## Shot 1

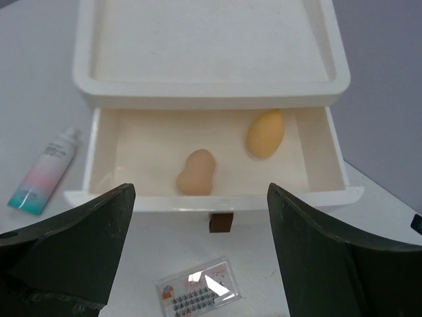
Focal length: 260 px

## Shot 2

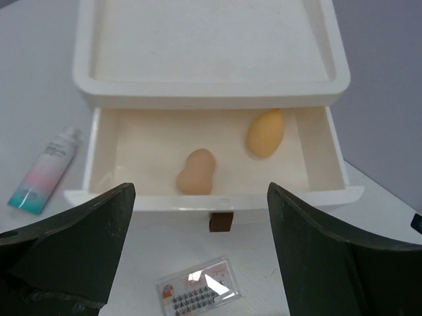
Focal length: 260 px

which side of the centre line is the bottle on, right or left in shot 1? Left.
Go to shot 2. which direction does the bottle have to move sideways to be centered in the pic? Right.
